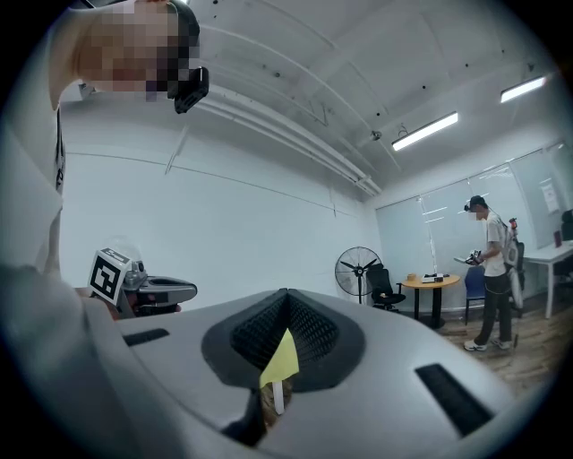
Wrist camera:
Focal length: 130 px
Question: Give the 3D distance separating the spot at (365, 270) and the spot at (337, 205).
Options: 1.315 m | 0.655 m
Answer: 1.315 m

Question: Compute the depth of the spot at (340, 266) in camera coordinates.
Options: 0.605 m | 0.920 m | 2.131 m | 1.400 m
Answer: 2.131 m

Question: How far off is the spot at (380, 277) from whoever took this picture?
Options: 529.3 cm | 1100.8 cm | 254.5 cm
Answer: 254.5 cm

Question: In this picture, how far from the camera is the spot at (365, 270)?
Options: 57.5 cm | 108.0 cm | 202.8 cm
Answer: 202.8 cm

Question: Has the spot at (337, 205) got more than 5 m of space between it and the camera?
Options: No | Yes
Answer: No

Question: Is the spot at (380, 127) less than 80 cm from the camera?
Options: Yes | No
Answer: No

